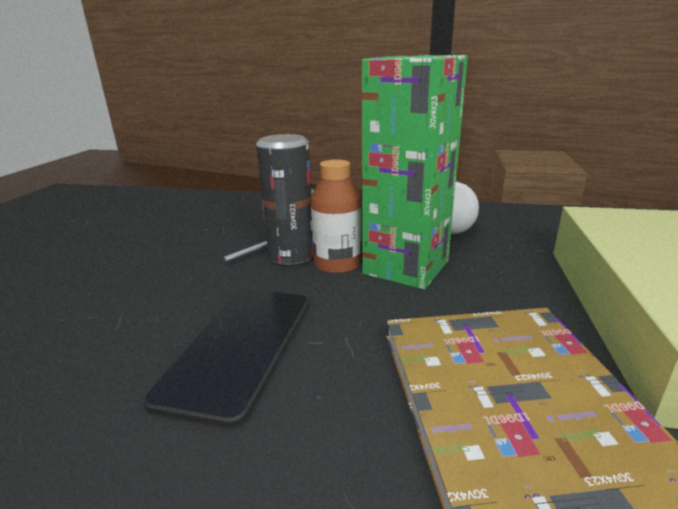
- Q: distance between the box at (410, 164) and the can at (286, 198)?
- Around 13.2 cm.
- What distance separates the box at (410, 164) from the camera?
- 38.1 cm.
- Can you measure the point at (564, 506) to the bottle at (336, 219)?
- It's about 29.7 cm.
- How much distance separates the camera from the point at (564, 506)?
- 20.8 cm.
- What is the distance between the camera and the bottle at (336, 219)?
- I'd say 43.5 cm.
